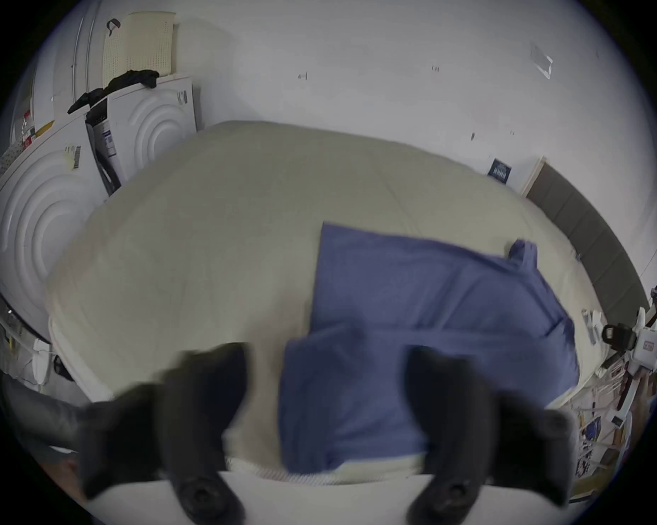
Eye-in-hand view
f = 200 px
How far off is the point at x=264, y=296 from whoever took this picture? Somewhere near 24.4 cm.
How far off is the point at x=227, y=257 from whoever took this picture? Somewhere near 27.5 cm.
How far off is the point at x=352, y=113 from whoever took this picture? Somewhere near 83.6 cm.
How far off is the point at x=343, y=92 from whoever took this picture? Somewhere near 76.2 cm.
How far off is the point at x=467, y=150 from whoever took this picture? Somewhere near 86.7 cm.
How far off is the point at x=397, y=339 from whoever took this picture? Somewhere near 18.6 cm.
